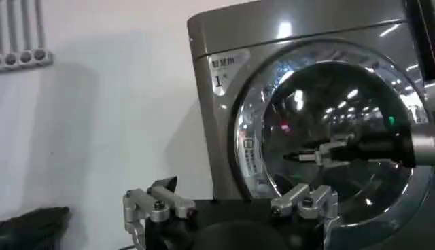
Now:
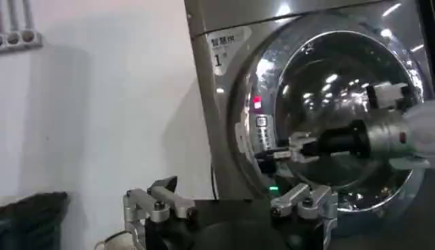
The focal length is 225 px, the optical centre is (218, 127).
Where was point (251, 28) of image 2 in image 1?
[250, 50]
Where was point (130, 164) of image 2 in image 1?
[132, 179]
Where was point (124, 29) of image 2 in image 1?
[130, 48]
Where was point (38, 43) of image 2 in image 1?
[49, 61]
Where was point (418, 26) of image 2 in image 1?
[412, 48]
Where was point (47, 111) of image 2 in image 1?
[53, 126]
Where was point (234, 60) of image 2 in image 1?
[234, 81]
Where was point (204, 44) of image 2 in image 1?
[205, 66]
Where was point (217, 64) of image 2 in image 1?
[218, 85]
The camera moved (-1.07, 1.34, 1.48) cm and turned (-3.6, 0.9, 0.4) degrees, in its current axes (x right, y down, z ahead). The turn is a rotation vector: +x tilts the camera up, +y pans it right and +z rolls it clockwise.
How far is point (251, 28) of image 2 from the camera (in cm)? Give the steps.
In image 1: (250, 50)
Lens distortion: small
With the camera's turn undone = (250, 50) rotated by (3.6, -0.9, -0.4) degrees = (247, 34)
Shift in y = 34 - 28 = 6 px, too small to triangulate
Estimated depth: about 65.2 cm
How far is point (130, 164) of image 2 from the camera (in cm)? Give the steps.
In image 1: (132, 179)
Lens distortion: small
With the camera's turn undone = (132, 179) rotated by (3.6, -0.9, -0.4) degrees = (129, 165)
Shift in x = 129 - 130 = -1 px, too small to triangulate
Estimated depth: about 139.7 cm
